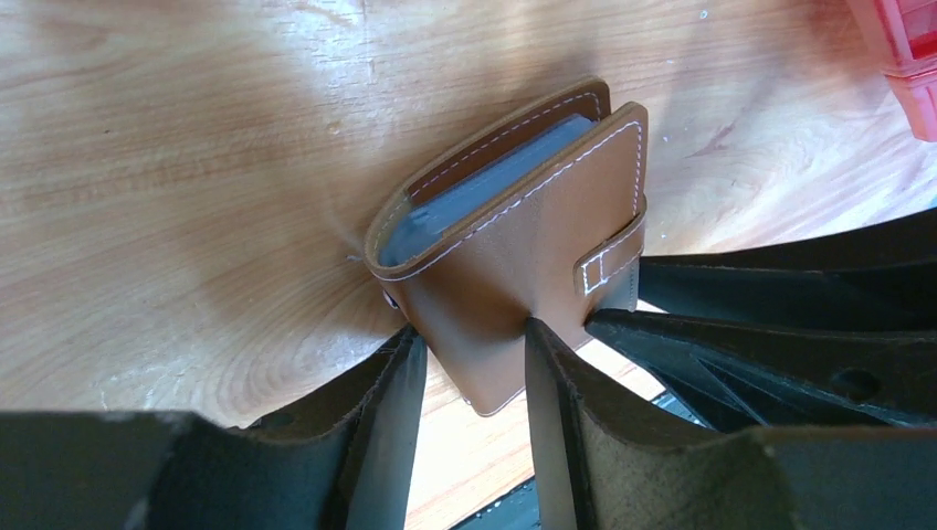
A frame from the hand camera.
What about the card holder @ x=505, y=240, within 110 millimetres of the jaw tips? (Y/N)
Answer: Y
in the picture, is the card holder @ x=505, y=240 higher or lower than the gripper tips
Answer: higher
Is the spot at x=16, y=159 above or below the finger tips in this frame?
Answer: above
